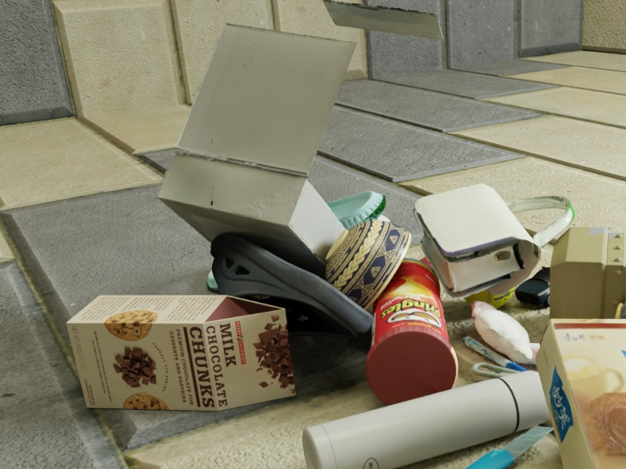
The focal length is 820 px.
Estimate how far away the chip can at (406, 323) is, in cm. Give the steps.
Opposite edges: (405, 258), (436, 393)
Actual span across the line of sight ~ 14.5 cm
Apparent span = sqrt((436 - 405)**2 + (393 - 258)**2) = 139 px
Depth = focal length * actual span / apparent span = 820 * 14.5 / 139 = 85.5 cm
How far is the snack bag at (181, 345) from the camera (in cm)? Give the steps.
Opposite edges: (71, 349), (290, 349)
Actual span across the line of sight ~ 21.8 cm
Apparent span = 290 - 71 = 219 px
Depth = focal length * actual span / apparent span = 820 * 21.8 / 219 = 81.6 cm
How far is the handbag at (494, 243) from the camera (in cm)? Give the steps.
Opposite edges: (415, 214), (573, 214)
Actual span across the line of sight ~ 18.1 cm
Apparent span = 573 - 415 = 158 px
Depth = focal length * actual span / apparent span = 820 * 18.1 / 158 = 93.9 cm
